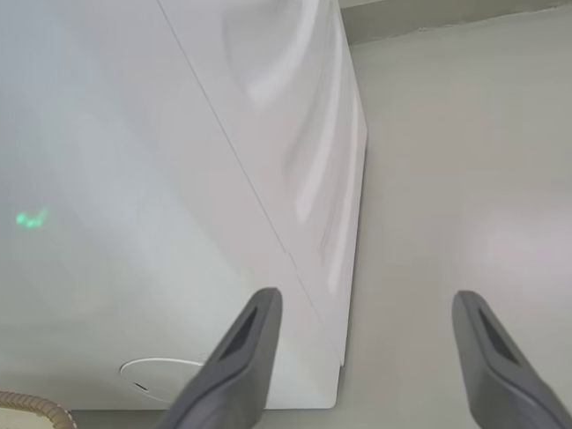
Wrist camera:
| closer to camera (the spot at pixel x=263, y=170 vs the washing machine at x=97, y=136) | washing machine at x=97, y=136 |
| the washing machine at x=97, y=136 → the spot at pixel x=531, y=188 length (centimeters) | 46.5 |
| depth to the spot at pixel x=531, y=188 (centimeters) | 47.4 |
